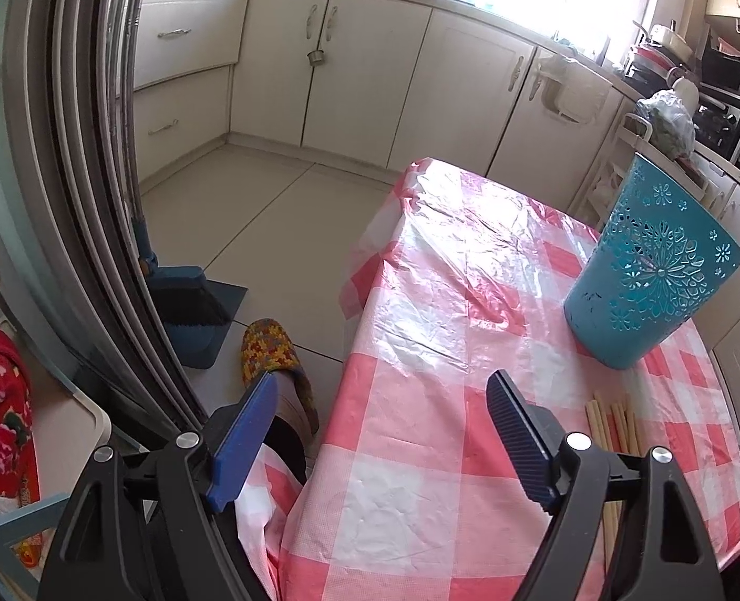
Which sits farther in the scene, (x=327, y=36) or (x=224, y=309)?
(x=327, y=36)

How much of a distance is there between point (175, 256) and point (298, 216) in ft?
1.346

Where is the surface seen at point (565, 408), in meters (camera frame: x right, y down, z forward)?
(0.134, 0.076, 0.186)

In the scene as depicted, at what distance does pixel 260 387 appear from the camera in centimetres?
10.4

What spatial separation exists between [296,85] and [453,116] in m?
0.610

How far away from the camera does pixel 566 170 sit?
97.4 cm

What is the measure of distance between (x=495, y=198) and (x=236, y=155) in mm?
1214

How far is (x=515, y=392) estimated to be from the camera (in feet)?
0.318

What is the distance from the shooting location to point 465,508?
0.426 feet

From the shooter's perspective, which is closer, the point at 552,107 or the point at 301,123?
the point at 552,107

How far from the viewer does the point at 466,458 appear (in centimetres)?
15.0

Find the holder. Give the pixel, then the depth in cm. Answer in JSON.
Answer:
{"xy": [645, 273], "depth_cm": 17.1}

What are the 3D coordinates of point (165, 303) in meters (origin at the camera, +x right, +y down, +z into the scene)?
(-0.346, 0.009, 0.469)

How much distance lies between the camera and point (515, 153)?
1.005m

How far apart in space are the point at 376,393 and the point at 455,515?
0.077m

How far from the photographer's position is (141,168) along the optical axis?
82.1 cm

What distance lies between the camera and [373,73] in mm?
941

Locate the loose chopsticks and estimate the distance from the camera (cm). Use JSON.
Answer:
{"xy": [615, 420], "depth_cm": 18.3}

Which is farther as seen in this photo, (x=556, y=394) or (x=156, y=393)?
(x=156, y=393)

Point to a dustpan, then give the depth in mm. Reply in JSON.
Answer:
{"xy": [201, 348], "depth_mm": 543}
